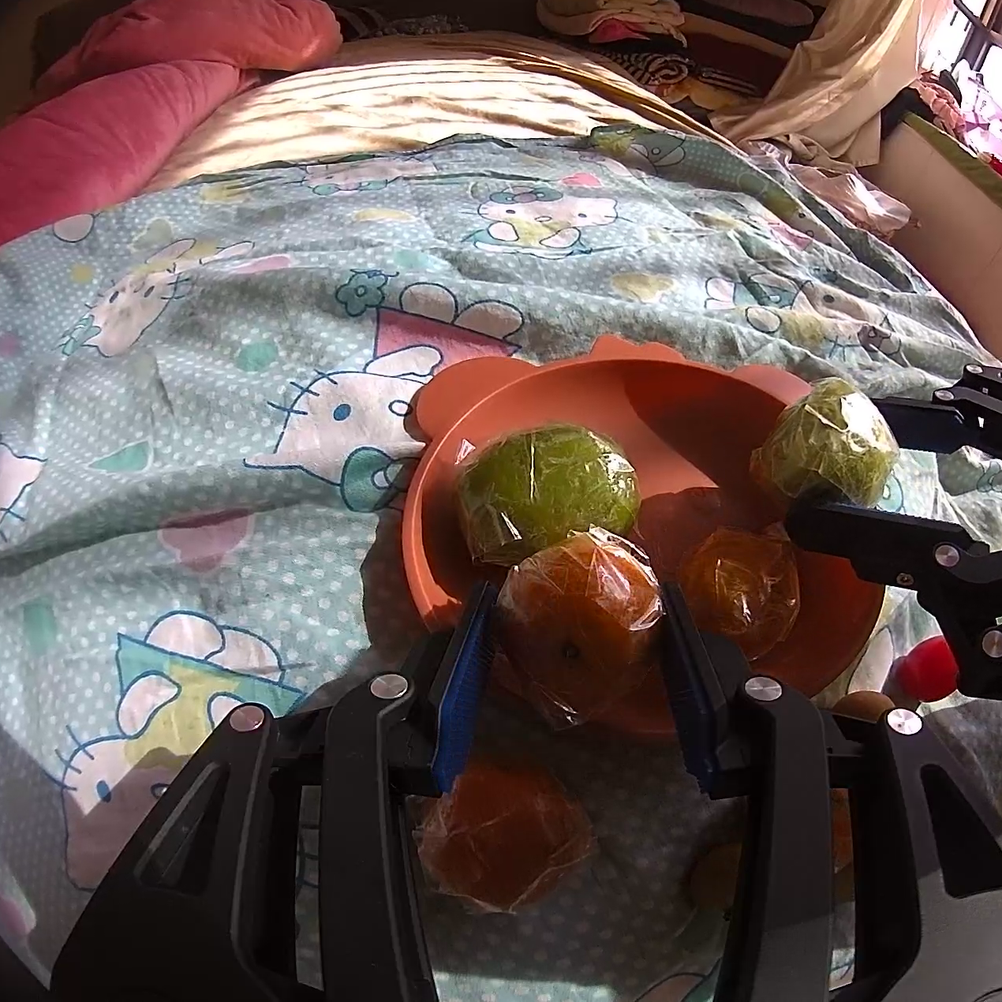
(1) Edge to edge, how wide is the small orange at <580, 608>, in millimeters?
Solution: Approximately 39 mm.
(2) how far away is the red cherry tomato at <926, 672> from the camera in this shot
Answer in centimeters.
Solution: Approximately 14.0 cm.
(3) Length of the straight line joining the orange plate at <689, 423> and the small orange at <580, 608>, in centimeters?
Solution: Approximately 11.0 cm.
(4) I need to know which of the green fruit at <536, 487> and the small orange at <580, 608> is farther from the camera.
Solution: The green fruit.
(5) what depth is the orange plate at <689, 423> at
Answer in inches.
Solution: Approximately 7.4 in.
